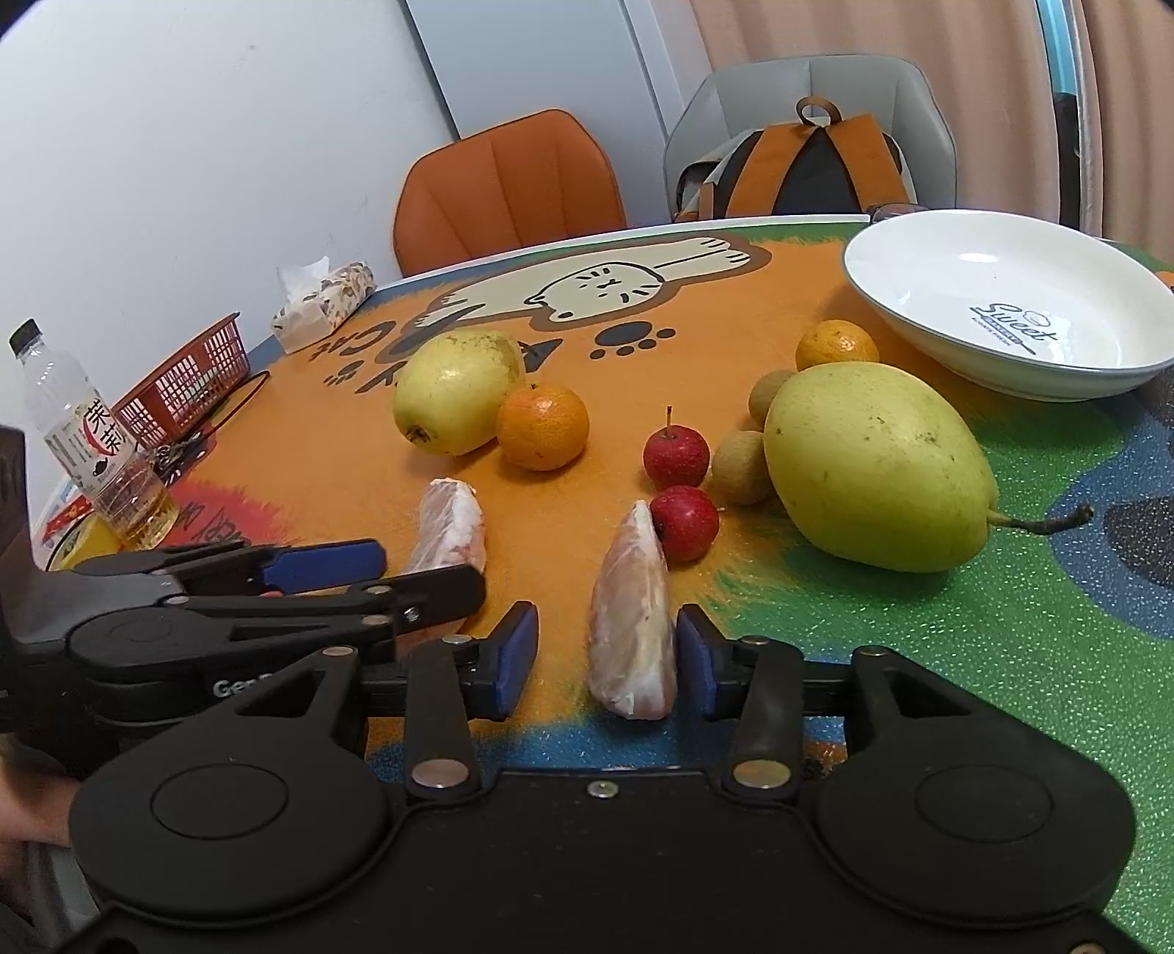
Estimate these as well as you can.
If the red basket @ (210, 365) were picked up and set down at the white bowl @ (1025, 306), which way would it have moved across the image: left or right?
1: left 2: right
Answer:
2
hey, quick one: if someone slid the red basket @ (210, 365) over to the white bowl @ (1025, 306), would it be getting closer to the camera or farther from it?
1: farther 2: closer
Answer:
2
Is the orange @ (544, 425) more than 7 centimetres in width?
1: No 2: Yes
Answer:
1
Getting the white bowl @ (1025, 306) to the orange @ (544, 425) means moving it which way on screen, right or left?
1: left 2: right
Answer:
1
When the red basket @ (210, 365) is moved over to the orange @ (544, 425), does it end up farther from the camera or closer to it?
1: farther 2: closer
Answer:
2
